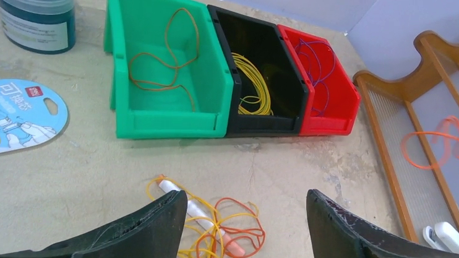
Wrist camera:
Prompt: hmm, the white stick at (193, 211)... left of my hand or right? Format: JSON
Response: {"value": "left"}

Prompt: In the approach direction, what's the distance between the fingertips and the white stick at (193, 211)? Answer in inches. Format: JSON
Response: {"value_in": 2.4}

